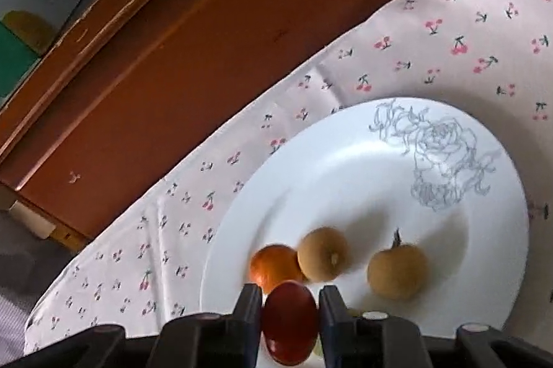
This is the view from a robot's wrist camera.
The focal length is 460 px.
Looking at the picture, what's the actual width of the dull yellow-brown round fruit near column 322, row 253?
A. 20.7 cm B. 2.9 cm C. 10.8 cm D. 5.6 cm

B

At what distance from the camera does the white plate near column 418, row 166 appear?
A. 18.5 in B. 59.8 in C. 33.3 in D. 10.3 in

D

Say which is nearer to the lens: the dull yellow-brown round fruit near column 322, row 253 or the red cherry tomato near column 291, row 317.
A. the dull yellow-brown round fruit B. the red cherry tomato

B

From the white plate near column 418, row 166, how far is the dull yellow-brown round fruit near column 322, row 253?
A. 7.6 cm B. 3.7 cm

A

